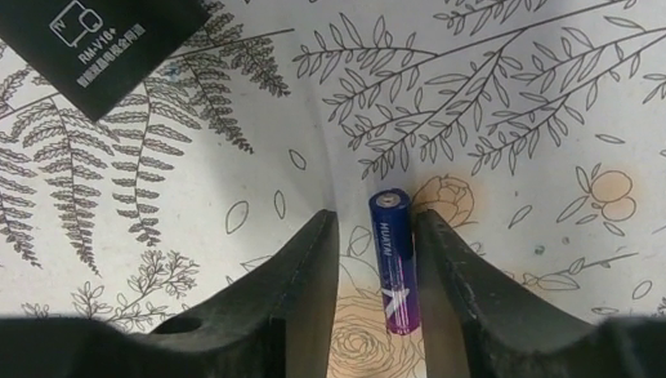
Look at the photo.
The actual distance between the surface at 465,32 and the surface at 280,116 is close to 5.0 centimeters.
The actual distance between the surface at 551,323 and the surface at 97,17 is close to 10.4 centimeters.
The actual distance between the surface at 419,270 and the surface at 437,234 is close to 1.9 centimeters.
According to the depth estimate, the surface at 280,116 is 14.0 centimeters from the camera.
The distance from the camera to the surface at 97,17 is 11.7 centimeters.
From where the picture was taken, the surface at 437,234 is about 12.1 centimeters away.
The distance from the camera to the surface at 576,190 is 14.1 centimeters.
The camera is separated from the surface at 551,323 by 7.4 centimeters.
